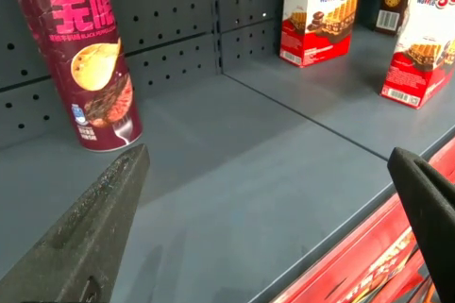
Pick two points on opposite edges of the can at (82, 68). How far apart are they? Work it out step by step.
Actual size ≈ 6.1 cm
Edges: (54, 80), (123, 53)
Apparent size = sqrt((123 - 54)^2 + (80 - 53)^2) = 74 px
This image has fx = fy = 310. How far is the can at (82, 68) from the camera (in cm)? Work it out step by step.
Distance = focal length * actual size / apparent size = 310 * 6.1 / 74 = 25.6 cm
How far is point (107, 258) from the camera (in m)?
0.086
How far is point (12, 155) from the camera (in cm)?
29.7
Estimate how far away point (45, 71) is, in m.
0.296
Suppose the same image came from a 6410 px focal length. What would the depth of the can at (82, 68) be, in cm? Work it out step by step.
Distance = focal length * actual size / apparent size = 6410 * 6.1 / 74 = 528.4 cm
